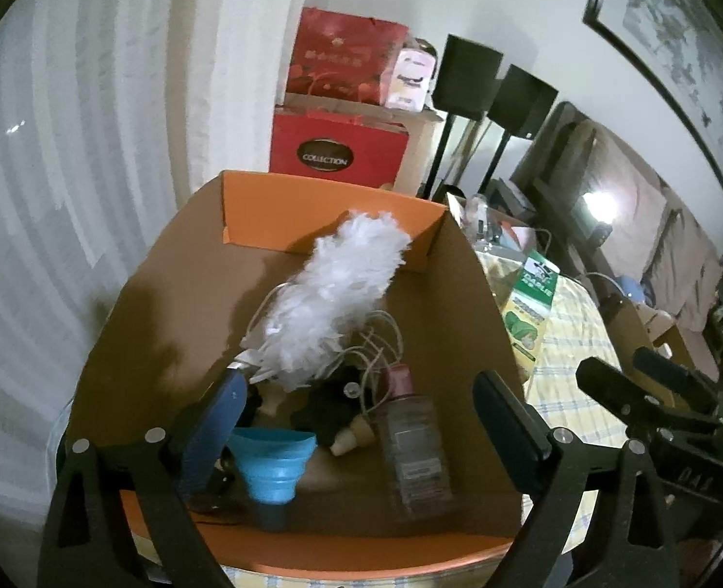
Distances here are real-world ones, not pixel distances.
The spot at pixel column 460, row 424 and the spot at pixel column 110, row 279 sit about 0.45 m from each other.
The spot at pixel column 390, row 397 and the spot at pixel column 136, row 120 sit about 0.36 m from each other.
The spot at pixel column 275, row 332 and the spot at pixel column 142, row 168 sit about 0.26 m from each other.
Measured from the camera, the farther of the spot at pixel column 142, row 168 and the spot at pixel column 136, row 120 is the spot at pixel column 142, row 168.
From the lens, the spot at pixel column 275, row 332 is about 0.19 m away.
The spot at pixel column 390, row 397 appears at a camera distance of 0.22 m.
